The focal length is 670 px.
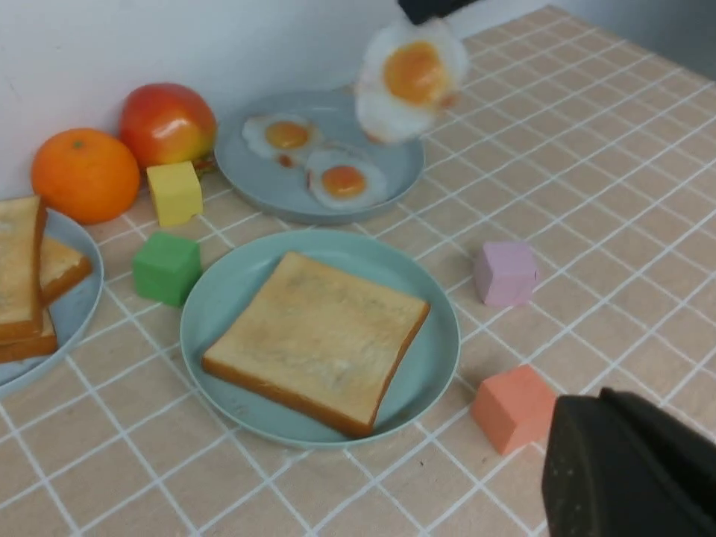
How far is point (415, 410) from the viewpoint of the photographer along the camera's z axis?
412mm

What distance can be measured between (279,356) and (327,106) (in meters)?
0.317

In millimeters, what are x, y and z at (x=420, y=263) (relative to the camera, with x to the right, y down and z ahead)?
(48, -4, 525)

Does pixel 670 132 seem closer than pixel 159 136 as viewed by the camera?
No

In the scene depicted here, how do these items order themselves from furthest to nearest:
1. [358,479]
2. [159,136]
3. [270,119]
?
[270,119] > [159,136] > [358,479]

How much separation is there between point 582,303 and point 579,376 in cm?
7.4

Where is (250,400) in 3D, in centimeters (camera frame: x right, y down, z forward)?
(-6.6, 8.1, 40.9)

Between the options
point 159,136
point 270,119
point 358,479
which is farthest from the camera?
point 270,119

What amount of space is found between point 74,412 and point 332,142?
1.075ft

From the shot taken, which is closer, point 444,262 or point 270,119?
point 444,262

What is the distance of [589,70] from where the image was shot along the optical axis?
0.780m

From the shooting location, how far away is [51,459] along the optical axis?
0.371 m

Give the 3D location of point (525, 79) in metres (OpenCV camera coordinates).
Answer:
(0.183, -0.208, 0.751)

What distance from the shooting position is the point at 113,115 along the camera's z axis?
54.3cm

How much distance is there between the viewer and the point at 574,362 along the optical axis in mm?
470

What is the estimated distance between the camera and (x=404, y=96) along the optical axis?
1.446 feet

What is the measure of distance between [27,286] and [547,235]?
0.394m

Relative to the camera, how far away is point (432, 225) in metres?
0.562

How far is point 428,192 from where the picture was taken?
589mm

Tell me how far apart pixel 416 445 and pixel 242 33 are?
38.5 centimetres

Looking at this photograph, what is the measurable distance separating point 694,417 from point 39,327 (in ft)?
1.356

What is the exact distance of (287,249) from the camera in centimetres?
50.2

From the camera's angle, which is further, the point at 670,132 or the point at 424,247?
the point at 670,132
